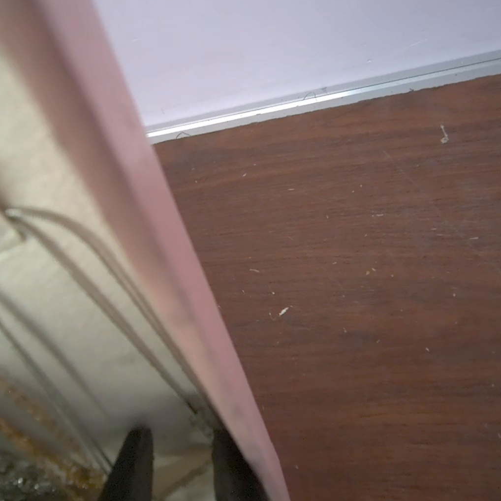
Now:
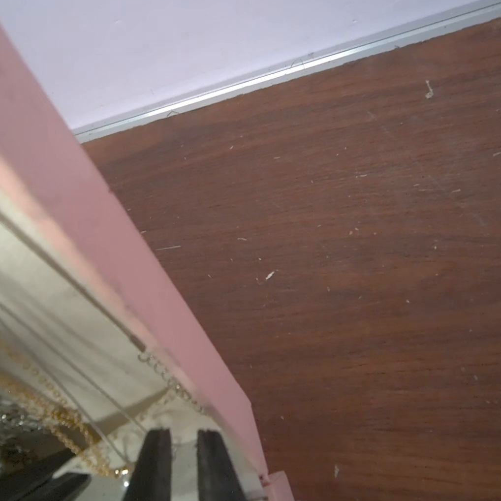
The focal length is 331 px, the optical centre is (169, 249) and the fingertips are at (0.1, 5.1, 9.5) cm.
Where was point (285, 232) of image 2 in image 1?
[300, 266]
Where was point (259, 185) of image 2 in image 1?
[272, 215]
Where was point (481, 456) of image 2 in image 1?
out of view
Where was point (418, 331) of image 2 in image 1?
[438, 382]
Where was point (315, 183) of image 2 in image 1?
[331, 219]
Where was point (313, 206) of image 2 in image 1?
[328, 242]
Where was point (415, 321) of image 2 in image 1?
[435, 371]
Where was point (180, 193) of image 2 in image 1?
[190, 218]
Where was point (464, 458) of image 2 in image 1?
out of view
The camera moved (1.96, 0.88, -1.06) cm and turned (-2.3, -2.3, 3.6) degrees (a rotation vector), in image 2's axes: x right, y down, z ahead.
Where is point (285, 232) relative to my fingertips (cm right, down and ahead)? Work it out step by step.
Same point in image 1: (300, 266)
Lens distortion: small
With the camera's turn undone = (300, 266) rotated by (2.3, 2.3, -3.6) degrees = (316, 244)
Disparity in x = 316 - 285 = 31 px
Pixels from centre = 316 - 169 = 147 px
Depth = (focal length * move right - pixels from centre * move ahead) / disparity = (331 * 1.96 - 147 * (-1.06)) / 31 = (648.76 - (-155.82)) / 31 = 804.58 / 31 = 26.0 cm
Right of the camera = (x - centre x) * depth / focal length = (285 - 169) * 26.0 / 331 = 9.1 cm
Down from the camera = (y - centre y) * depth / focal length = (232 - 249) * 26.0 / 331 = -1.3 cm
Offset = (right, down, depth) - fingertips = (9.1, -1.3, 26.0) - (0.1, 5.1, 9.5) = (9.0, -6.4, 16.5) cm
Is that point where the fingertips would close? no
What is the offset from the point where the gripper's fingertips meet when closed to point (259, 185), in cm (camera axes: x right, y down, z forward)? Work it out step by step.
Same point in image 1: (272, 215)
Lens distortion: small
With the camera's turn undone = (272, 215) rotated by (2.3, 2.3, -3.6) degrees = (285, 194)
Disparity in x = 285 - 259 = 26 px
Pixels from centre = 285 - 169 = 116 px
Depth = (focal length * move right - pixels from centre * move ahead) / disparity = (331 * 1.96 - 116 * (-1.06)) / 26 = (648.76 - (-122.96)) / 26 = 771.72 / 26 = 29.7 cm
Right of the camera ~ 8.0 cm
Down from the camera ~ -5.4 cm
Offset = (right, down, depth) - fingertips = (8.0, -5.4, 29.7) - (0.1, 5.1, 9.5) = (7.9, -10.5, 20.2) cm
Is that point where the fingertips would close? no
